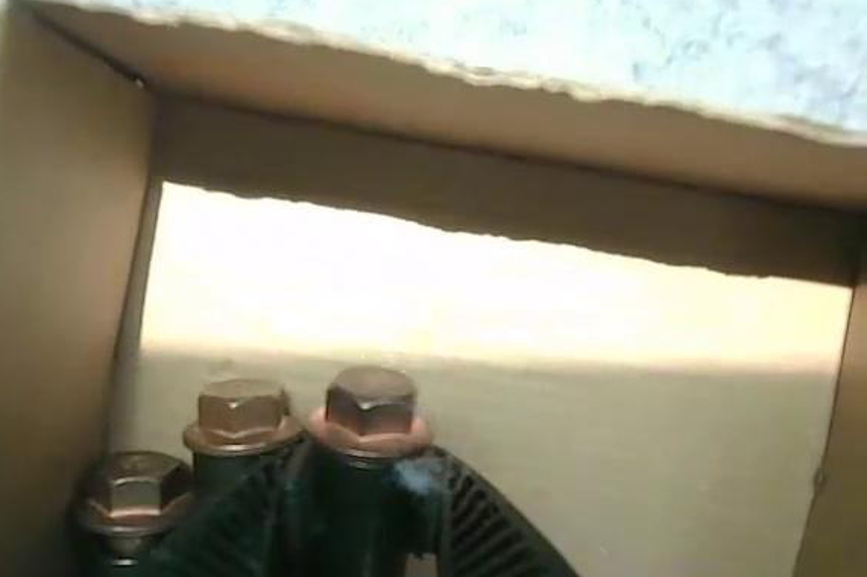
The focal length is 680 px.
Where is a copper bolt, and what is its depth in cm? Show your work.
Pixel: (245, 418)
Edge pixels: (198, 416), (293, 416)
Span in the image = 293 − 198 = 95 px
Physical span ≈ 1.6 cm
Depth = focal length × physical span ÷ span in the image = 680 × 1.6 ÷ 95 = 11.5 cm
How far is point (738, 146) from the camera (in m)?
0.10
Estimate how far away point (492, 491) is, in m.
0.11
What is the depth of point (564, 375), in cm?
13.7
